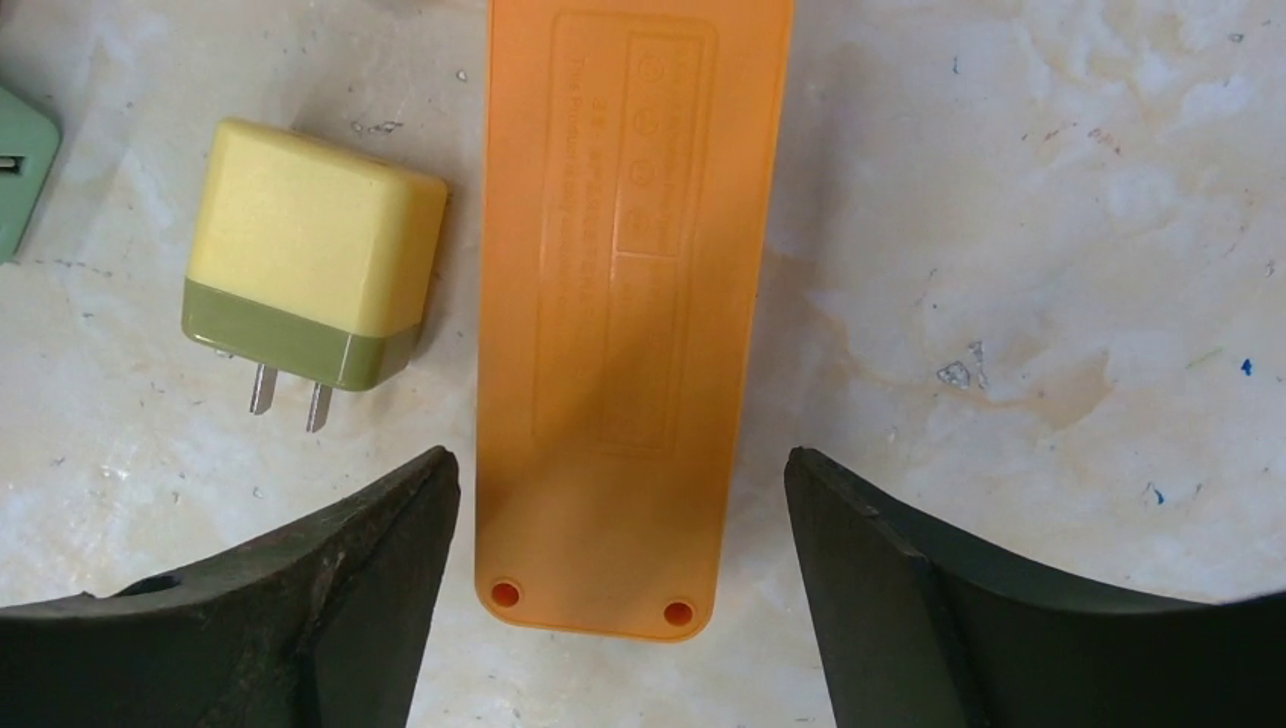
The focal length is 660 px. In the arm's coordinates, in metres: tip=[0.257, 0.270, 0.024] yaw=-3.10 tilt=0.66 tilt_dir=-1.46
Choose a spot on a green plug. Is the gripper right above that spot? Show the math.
Green plug: pixel (29, 132)
Spot straight below the gripper: (626, 458)
Gap right in the image: about -0.127 m
Gap up in the image: about 0.070 m
Image right, in the arm's axes = (cos(yaw), sin(yaw)) = (cos(-3.10), sin(-3.10)) = (-0.999, -0.042)
Image up, in the arm's axes = (-sin(yaw), cos(yaw)) = (0.042, -0.999)
Move = gap right * image right + gap up * image up = -0.127 * (-0.999, -0.042) + 0.070 * (0.042, -0.999) = (0.130, -0.065) m
New position = tip + move = (0.257, 0.270) + (0.130, -0.065) = (0.387, 0.205) m
Length of the move = sqrt(0.130^2 + (-0.065)^2) = 0.145 m
Lined up (within 0.02 m)? 0.145 >= 0.02, so no
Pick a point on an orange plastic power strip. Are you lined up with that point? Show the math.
Orange plastic power strip: pixel (636, 82)
Spot straight below the gripper: (626, 458)
Gap right in the image: about 0.003 m
Gap up in the image: about 0.075 m
Image right, in the arm's axes = (cos(yaw), sin(yaw)) = (cos(-3.10), sin(-3.10)) = (-0.999, -0.042)
Image up, in the arm's axes = (-sin(yaw), cos(yaw)) = (0.042, -0.999)
Move = gap right * image right + gap up * image up = 0.003 * (-0.999, -0.042) + 0.075 * (0.042, -0.999) = (0.000, -0.075) m
New position = tip + move = (0.257, 0.270) + (0.000, -0.075) = (0.257, 0.195) m
Length of the move = sqrt(0.000^2 + (-0.075)^2) = 0.075 m
Lined up (within 0.02 m)? 0.075 >= 0.02, so no
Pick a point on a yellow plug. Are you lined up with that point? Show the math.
Yellow plug: pixel (319, 220)
Spot straight below the gripper: (626, 458)
Gap right in the image: about -0.056 m
Gap up in the image: about 0.052 m
Image right, in the arm's axes = (cos(yaw), sin(yaw)) = (cos(-3.10), sin(-3.10)) = (-0.999, -0.042)
Image up, in the arm's axes = (-sin(yaw), cos(yaw)) = (0.042, -0.999)
Move = gap right * image right + gap up * image up = -0.056 * (-0.999, -0.042) + 0.052 * (0.042, -0.999) = (0.058, -0.050) m
New position = tip + move = (0.257, 0.270) + (0.058, -0.050) = (0.315, 0.220) m
Length of the move = sqrt(0.058^2 + (-0.050)^2) = 0.077 m
Lined up (within 0.02 m)? 0.077 >= 0.02, so no
